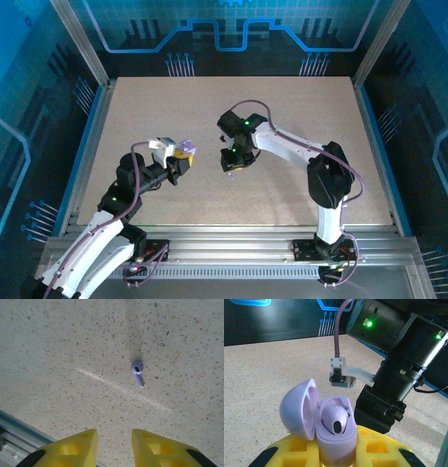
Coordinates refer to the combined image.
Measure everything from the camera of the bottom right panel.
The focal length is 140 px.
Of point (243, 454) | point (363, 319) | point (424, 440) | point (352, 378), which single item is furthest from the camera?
point (424, 440)

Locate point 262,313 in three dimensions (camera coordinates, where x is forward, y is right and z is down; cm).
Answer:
(51.6, -27.9, -26.5)

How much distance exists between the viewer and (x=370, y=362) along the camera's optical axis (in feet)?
2.25

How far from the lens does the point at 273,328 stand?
578mm

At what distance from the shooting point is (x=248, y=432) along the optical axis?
0.957ft

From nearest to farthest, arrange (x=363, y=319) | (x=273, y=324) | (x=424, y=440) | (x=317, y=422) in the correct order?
(x=317, y=422)
(x=363, y=319)
(x=424, y=440)
(x=273, y=324)

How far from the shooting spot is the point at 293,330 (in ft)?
2.11

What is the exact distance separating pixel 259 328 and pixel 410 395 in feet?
2.18

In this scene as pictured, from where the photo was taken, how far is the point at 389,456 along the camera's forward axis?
0.183ft

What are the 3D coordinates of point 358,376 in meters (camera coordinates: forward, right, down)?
(0.211, 0.035, -0.010)

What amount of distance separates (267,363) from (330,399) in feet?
1.51

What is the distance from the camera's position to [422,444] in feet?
1.25

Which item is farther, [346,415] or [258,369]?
[258,369]

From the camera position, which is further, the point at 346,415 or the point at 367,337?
the point at 367,337

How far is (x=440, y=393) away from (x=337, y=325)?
25.76 inches

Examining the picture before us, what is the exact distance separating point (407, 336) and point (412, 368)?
43 mm

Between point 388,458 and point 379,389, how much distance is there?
15.2 centimetres

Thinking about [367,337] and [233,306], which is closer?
[367,337]

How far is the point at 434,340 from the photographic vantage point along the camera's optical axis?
0.16 metres

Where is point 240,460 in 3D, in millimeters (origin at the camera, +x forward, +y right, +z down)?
(250, -177, 145)

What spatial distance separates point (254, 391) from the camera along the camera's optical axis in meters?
0.38

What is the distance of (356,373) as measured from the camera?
0.21 metres

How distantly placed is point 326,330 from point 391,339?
2.229 ft
